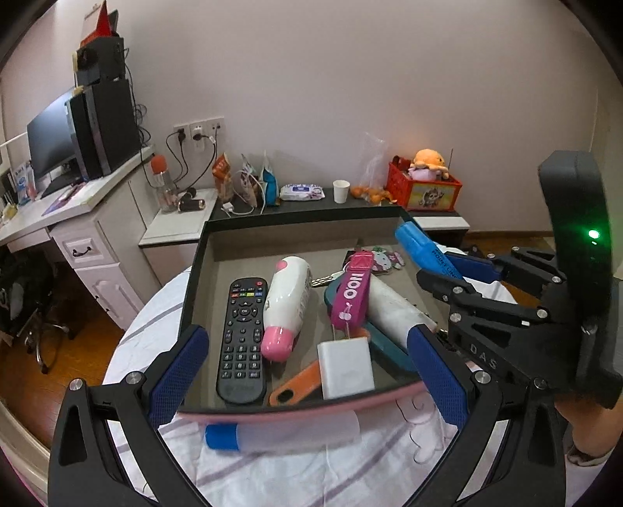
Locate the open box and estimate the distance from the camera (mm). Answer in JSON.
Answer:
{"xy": [273, 230], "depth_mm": 315}

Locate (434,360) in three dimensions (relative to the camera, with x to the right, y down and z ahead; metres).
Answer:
(0.050, 0.040, 0.077)

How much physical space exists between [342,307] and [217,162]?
0.93m

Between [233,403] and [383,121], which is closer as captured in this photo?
[233,403]

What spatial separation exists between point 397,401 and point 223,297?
221mm

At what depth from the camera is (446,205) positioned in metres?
1.01

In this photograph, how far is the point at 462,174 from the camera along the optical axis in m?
1.09

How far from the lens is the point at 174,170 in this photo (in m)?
0.97

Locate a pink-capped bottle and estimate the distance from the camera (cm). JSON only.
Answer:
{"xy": [286, 308], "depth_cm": 21.2}

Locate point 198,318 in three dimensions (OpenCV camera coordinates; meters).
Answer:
(-0.108, 0.062, 0.222)

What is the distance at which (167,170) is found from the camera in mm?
842

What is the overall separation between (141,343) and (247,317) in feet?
0.45

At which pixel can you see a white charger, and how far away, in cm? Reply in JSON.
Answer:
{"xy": [345, 369], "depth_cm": 16.9}

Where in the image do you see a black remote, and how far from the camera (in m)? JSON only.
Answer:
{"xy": [242, 335], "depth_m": 0.218}

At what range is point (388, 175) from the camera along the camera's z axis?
108.6cm

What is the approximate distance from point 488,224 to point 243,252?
1.75 meters

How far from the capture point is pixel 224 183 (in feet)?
3.21

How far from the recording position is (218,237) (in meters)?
0.30

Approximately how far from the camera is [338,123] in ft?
3.04

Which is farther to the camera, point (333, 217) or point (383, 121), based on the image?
point (383, 121)
